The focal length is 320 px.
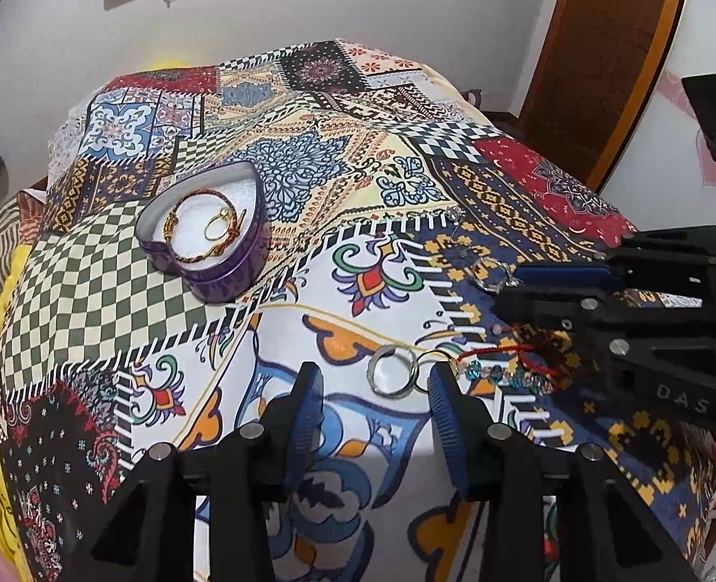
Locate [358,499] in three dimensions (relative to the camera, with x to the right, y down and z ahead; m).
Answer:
(-0.001, 0.072, 0.093)

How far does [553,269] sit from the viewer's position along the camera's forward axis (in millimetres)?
128

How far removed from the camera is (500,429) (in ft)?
0.24

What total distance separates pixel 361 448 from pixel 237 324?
4.32 inches

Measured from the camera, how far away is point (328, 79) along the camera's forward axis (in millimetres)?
534

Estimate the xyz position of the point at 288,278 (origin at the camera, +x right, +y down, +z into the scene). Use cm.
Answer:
(-3.9, -0.7, 17.6)

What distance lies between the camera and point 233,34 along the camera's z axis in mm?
879

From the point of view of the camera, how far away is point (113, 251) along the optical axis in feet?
0.67

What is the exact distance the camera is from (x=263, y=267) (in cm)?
20.3

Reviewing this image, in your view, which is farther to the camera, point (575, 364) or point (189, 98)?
point (189, 98)

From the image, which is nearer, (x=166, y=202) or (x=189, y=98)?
(x=166, y=202)

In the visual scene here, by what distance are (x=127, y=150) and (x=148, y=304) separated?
312 mm

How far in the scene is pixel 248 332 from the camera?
0.559 ft

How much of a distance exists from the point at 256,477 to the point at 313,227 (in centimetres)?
16.3

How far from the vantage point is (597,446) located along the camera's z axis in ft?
0.20

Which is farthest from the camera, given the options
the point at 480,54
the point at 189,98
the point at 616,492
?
the point at 480,54

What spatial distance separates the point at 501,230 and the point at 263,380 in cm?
17.4

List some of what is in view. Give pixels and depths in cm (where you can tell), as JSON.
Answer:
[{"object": "purple heart-shaped tin", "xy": [209, 239], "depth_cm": 18.8}, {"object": "silver ring", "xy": [392, 371]}]
